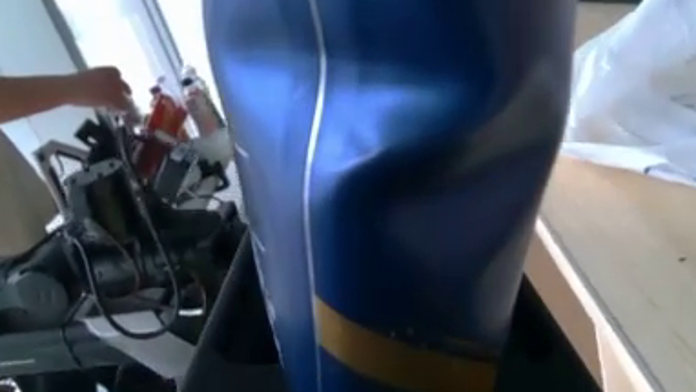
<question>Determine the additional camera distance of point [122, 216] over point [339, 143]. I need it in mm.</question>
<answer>Along the optical axis, point [122, 216] is offset behind point [339, 143] by 464 millimeters.</answer>
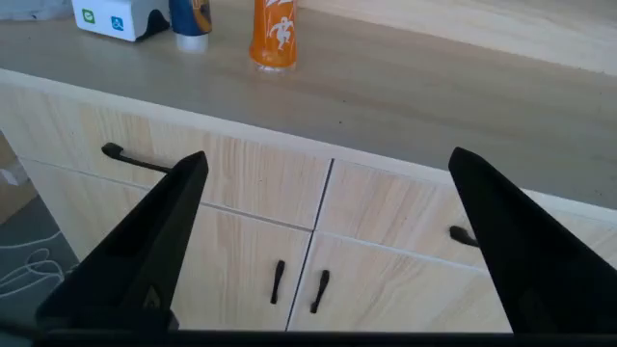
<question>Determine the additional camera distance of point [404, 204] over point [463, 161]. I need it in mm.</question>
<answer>Along the optical axis, point [404, 204] is offset behind point [463, 161] by 276 millimeters.</answer>
